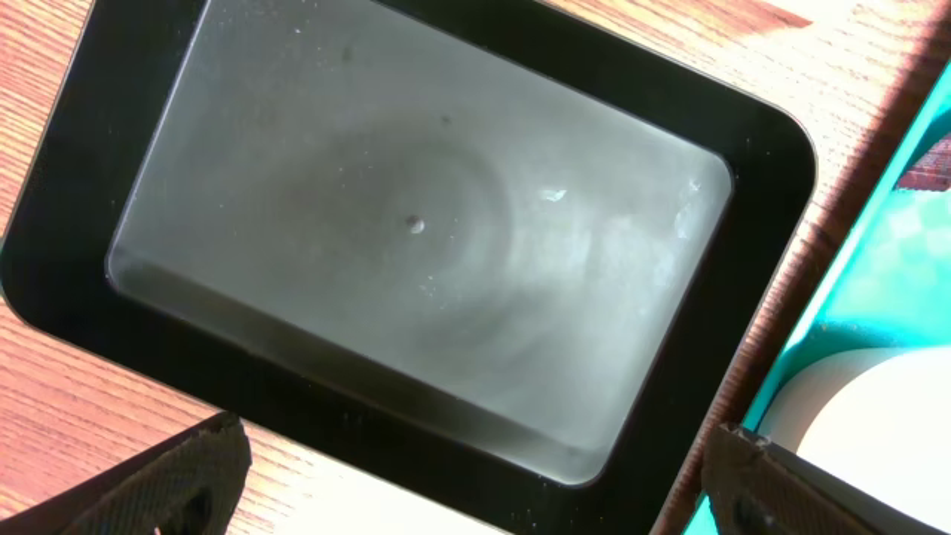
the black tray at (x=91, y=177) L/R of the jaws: left
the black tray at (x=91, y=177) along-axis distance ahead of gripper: 12.8 centimetres
